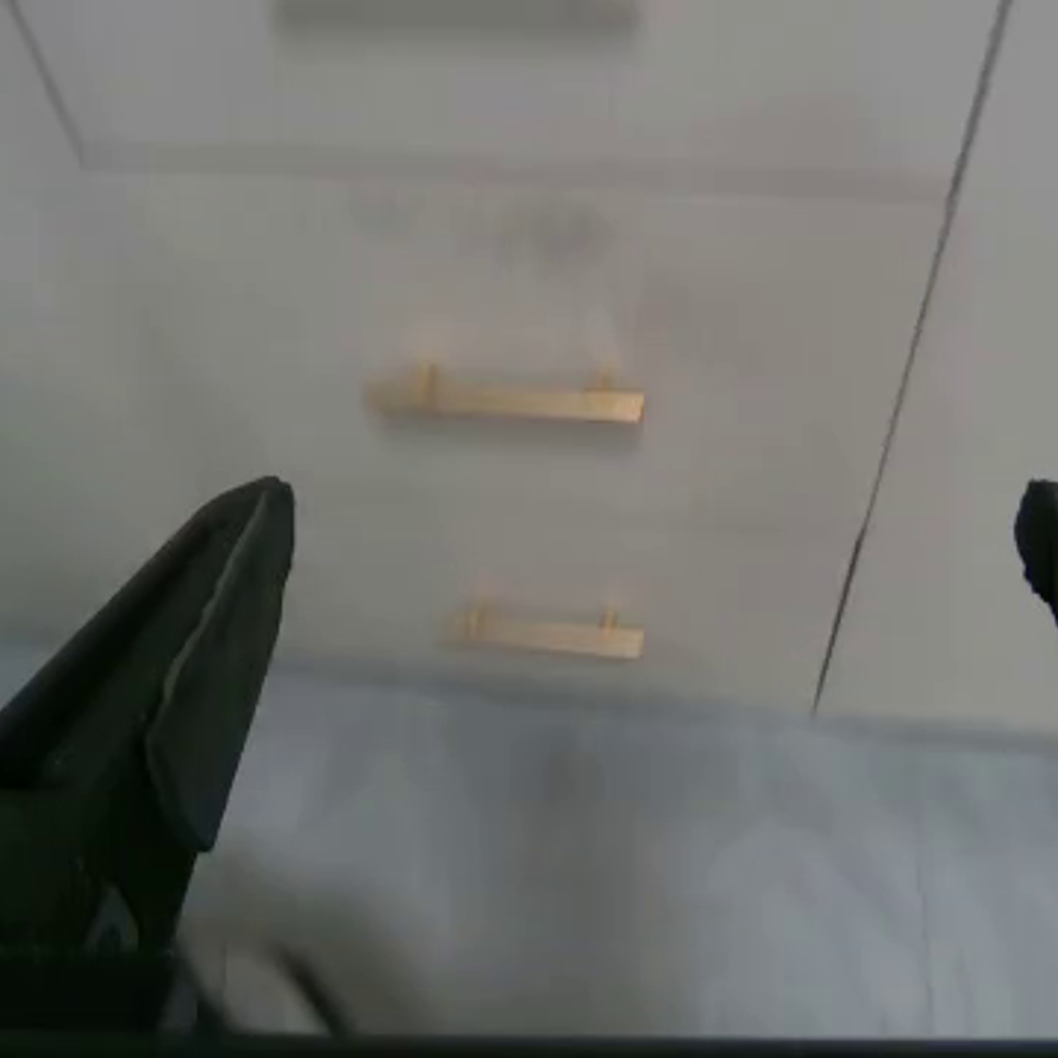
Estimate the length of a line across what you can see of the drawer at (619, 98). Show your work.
True span ≈ 40.8 cm
Edges: (60, 98), (971, 98)
Apparent span = 971 − 60 = 911 px
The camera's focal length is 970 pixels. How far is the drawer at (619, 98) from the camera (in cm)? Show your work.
Depth = focal length × true span / apparent span = 970 × 40.8 / 911 = 43.4 cm
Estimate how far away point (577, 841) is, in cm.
74.7
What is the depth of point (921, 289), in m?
0.472
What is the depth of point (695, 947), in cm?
69.8
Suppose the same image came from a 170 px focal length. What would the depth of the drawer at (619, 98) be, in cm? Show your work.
Depth = focal length × true span / apparent span = 170 × 40.8 / 911 = 7.6 cm
